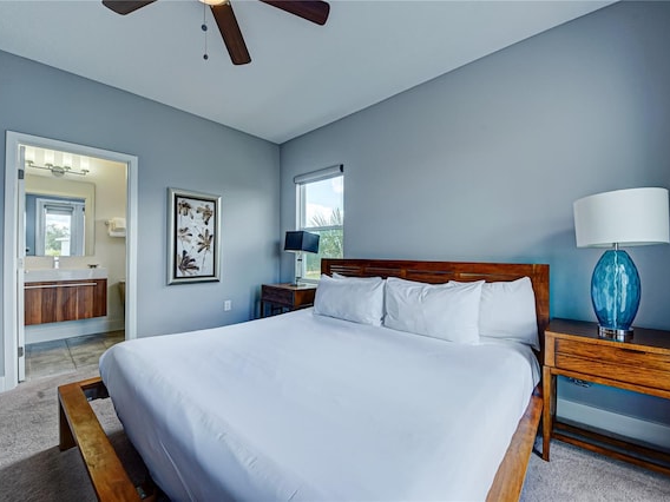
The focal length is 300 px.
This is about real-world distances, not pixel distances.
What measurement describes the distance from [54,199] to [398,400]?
5.25m

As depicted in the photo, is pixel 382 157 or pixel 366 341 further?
pixel 382 157

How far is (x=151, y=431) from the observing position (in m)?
1.12

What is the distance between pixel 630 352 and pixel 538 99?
1820mm

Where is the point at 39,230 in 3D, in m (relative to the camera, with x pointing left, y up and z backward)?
(3.93, 0.28, -4.10)

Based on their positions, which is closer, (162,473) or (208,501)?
(208,501)

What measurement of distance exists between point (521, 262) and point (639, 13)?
172cm

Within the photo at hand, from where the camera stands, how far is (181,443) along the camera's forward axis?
0.96 m

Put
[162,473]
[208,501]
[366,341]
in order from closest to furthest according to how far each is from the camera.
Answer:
1. [208,501]
2. [162,473]
3. [366,341]

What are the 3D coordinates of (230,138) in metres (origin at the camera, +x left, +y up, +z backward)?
(1.36, 1.48, -3.97)

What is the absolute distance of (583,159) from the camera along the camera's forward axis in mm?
2038

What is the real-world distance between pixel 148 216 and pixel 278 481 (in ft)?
10.9

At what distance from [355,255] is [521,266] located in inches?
67.4

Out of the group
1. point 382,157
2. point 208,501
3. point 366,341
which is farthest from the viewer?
point 382,157

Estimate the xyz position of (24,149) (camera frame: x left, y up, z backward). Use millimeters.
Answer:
(2772, 912, -2751)

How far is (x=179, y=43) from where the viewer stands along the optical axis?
2.40m

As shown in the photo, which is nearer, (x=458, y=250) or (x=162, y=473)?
(x=162, y=473)

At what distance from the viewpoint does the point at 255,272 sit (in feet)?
13.9

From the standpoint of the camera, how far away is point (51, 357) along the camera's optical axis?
11.0 feet

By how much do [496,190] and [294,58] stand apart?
200cm

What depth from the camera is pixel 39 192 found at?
162 inches

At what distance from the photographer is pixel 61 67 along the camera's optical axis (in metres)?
2.76

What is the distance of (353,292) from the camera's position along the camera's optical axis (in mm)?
2511
